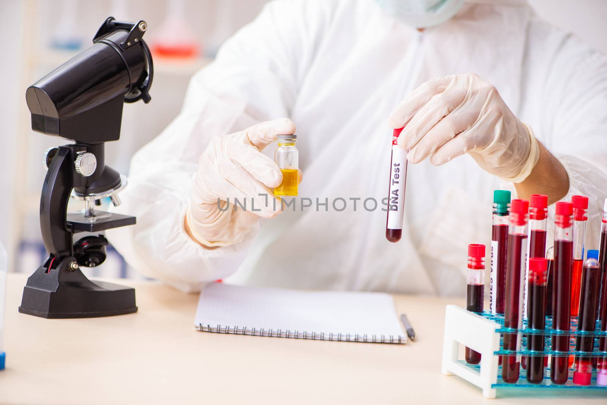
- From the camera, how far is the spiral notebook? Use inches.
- 35.2 inches
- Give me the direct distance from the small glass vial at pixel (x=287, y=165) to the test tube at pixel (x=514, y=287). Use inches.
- 9.8 inches
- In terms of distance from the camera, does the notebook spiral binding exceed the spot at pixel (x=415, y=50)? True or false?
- False
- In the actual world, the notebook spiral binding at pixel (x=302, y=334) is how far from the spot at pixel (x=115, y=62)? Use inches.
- 13.0 inches
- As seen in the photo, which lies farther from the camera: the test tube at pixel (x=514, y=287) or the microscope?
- The microscope
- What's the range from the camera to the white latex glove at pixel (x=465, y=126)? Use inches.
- 31.2 inches
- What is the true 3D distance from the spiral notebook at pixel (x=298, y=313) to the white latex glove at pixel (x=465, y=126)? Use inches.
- 10.8 inches
